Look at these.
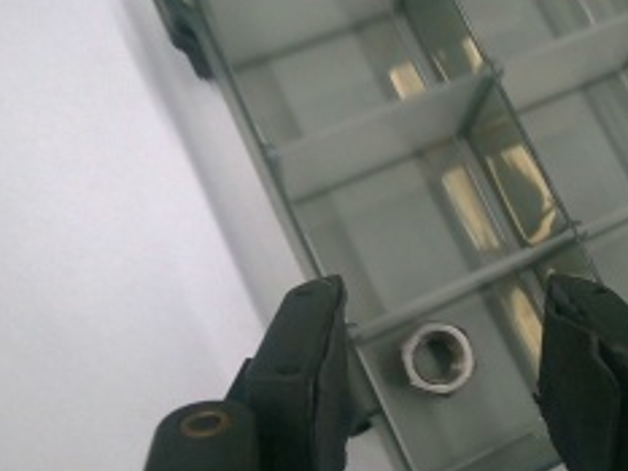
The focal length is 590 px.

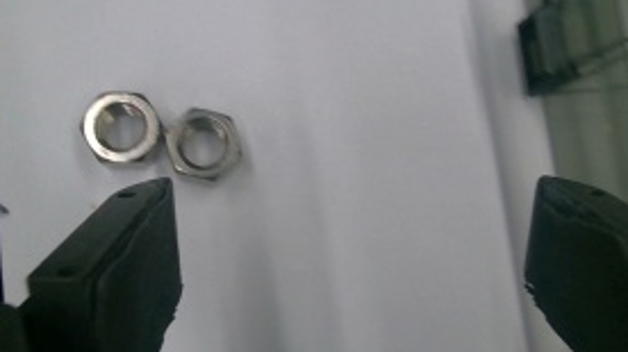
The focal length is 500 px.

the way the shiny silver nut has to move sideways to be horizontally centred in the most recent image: right.
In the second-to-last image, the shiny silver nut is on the right.
